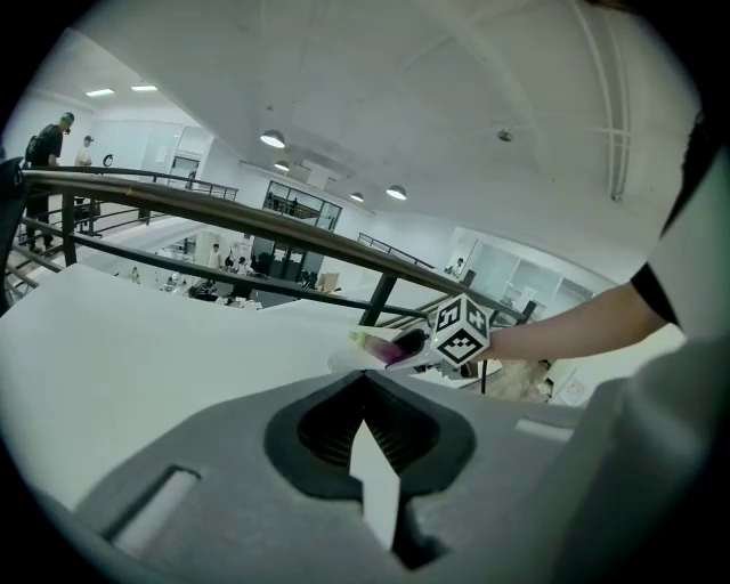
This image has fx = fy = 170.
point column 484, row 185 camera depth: 2.04 meters
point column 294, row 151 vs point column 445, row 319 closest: point column 445, row 319
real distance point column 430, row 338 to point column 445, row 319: 0.06 meters
